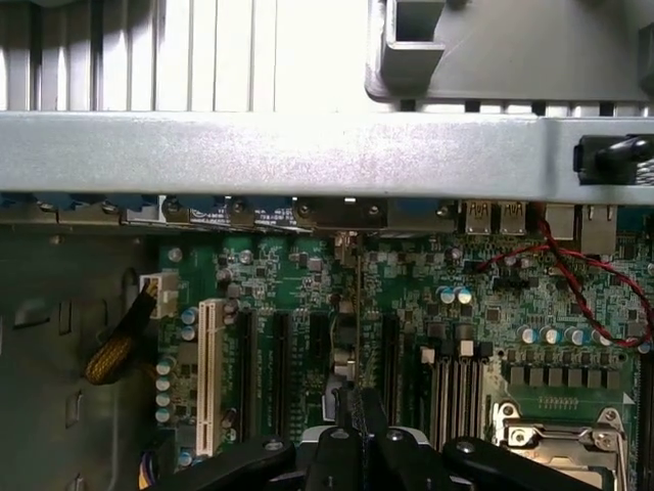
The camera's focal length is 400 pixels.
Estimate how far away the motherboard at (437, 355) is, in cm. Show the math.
True span ≈ 27.5 cm
Opposite edges: (158, 343), (639, 365)
Apparent span = √((639 − 158)² + (365 − 343)²) = 482 px
Distance = focal length × true span / apparent span = 400 × 27.5 / 482 = 22.8 cm
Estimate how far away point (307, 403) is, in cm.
23.4
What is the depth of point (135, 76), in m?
0.254
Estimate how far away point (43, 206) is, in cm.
12.5
